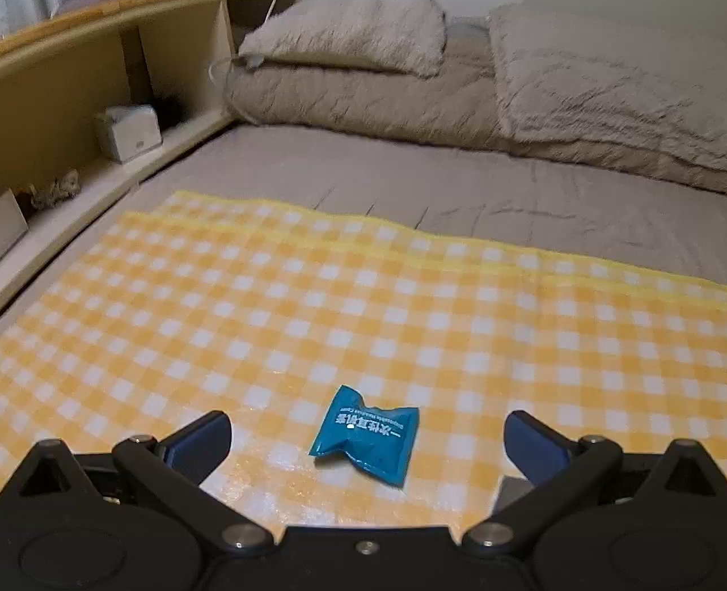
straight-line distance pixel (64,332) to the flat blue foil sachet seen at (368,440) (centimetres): 33.2
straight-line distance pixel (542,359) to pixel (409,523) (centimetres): 17.4
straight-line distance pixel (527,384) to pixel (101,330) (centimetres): 39.5
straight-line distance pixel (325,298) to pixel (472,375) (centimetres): 15.6
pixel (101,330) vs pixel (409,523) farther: pixel (101,330)
